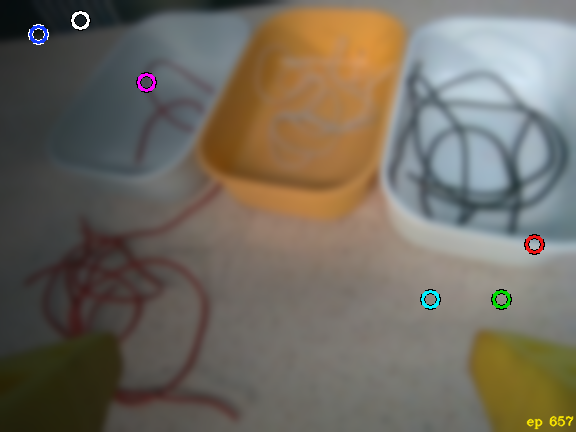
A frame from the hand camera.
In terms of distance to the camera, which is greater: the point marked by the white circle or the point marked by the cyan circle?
the point marked by the white circle

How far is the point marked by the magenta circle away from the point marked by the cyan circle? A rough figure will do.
about 0.42 meters

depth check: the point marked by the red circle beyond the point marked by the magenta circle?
no

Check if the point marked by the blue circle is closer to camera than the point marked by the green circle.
no

